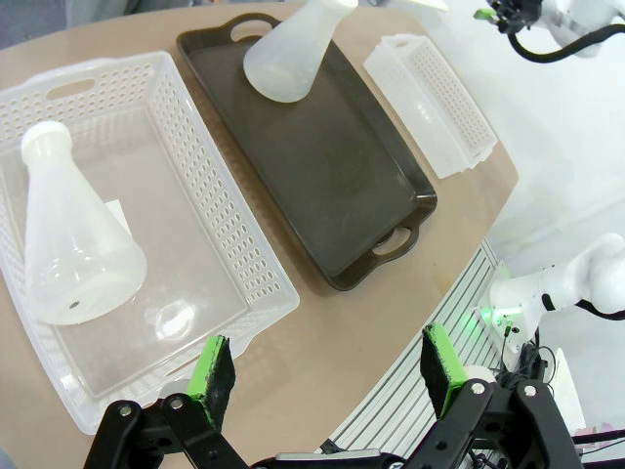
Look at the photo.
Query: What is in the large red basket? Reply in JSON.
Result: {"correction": "the large basket is white, not red", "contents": "a whitish conical flask"}
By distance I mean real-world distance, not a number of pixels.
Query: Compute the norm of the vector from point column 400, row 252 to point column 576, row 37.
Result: 0.533 metres
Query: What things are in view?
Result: Flasks, baskets, a tray, a table, robot arms, gripper
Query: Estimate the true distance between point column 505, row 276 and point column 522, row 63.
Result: 0.898 metres
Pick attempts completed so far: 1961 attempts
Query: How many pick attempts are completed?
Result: 1961 attempts
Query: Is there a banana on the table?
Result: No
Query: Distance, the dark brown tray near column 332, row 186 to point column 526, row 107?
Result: 1.243 metres
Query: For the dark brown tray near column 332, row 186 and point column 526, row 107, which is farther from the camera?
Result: point column 526, row 107
